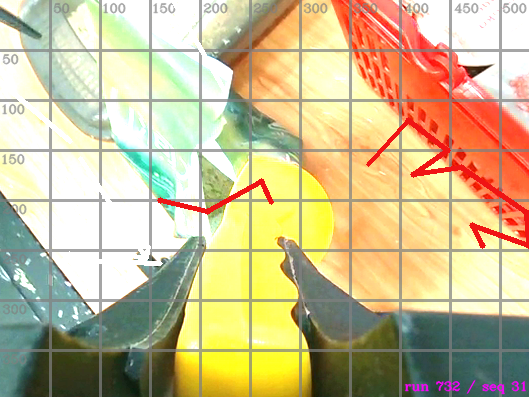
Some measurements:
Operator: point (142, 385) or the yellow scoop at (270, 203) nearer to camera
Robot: Point (142, 385) is closer.
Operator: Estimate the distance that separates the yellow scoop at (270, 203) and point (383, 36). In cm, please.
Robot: approx 16cm
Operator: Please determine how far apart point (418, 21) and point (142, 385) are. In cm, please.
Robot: About 41cm, straight-line.
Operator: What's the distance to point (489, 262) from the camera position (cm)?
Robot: The depth is 45cm.
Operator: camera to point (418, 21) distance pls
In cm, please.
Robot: Around 39cm.
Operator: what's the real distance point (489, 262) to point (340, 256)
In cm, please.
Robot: It comes to 15cm.
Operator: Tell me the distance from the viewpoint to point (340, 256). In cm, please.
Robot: Its depth is about 48cm.
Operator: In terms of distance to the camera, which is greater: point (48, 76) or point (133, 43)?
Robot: It's point (48, 76).
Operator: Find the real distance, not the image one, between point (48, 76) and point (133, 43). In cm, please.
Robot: roughly 30cm
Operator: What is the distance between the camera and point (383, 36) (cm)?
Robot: Around 28cm.
